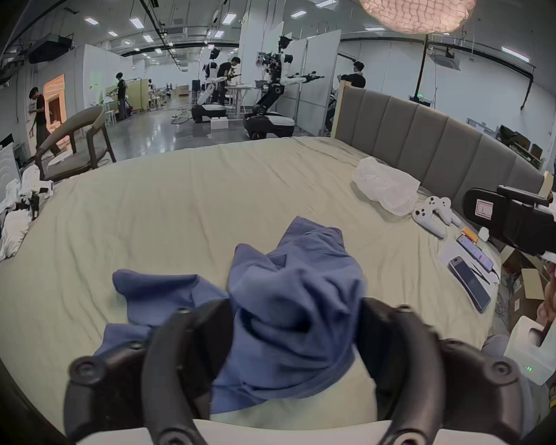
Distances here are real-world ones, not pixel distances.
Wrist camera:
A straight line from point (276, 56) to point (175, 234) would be 2.61 m long.
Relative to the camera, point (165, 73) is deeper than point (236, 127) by 1.38 m.
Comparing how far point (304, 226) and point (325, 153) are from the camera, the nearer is point (304, 226).
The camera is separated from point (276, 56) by 1.85 m.
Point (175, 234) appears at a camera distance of 0.37 m.
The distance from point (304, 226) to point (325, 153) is 0.57 m.
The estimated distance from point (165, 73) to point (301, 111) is 5.52 m.
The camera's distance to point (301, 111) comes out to 3.02 m.
